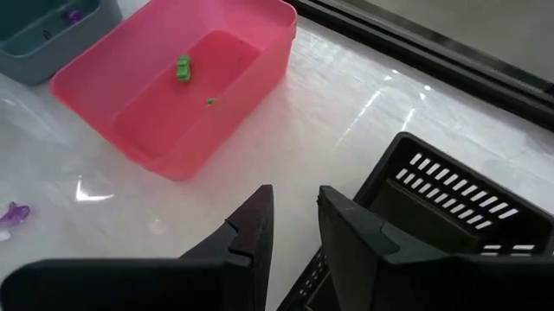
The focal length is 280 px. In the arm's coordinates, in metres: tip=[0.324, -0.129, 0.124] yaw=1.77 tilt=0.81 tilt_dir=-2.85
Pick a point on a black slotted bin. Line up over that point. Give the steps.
Black slotted bin: at (450, 190)
Where the gripper would land: (303, 247)
Offset right in the image ≈ 0.111 m
Offset up in the image ≈ 0.037 m
Image right, in the arm's axes = (cos(yaw), sin(yaw)) = (cos(1.77), sin(1.77)) = (-0.198, 0.980)
Image up, in the arm's axes = (-sin(yaw), cos(yaw)) = (-0.980, -0.198)
Move = offset right × image right + offset up × image up = 0.111 × (-0.198, 0.980) + 0.037 × (-0.980, -0.198) = (-0.058, 0.101) m
Target = tip + move = (0.324, -0.129) + (-0.058, 0.101) = (0.266, -0.028) m
Distance to move = √((-0.058)² + 0.101²) = 0.116 m
Lined up to begin with (within 0.02 m)? 0.116 ≥ 0.02, so no
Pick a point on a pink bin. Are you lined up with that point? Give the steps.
Pink bin: at (173, 95)
Where the gripper would land: (303, 247)
Offset right in the image ≈ -0.128 m
Offset up in the image ≈ 0.150 m
Image right, in the arm's axes = (cos(yaw), sin(yaw)) = (cos(1.77), sin(1.77)) = (-0.198, 0.980)
Image up, in the arm's axes = (-sin(yaw), cos(yaw)) = (-0.980, -0.198)
Move = offset right × image right + offset up × image up = -0.128 × (-0.198, 0.980) + 0.150 × (-0.980, -0.198) = (-0.122, -0.155) m
Target = tip + move = (0.324, -0.129) + (-0.122, -0.155) = (0.202, -0.284) m
Distance to move = √((-0.122)² + (-0.155)²) = 0.197 m
Lined up (within 0.02 m)? 0.197 ≥ 0.02, so no
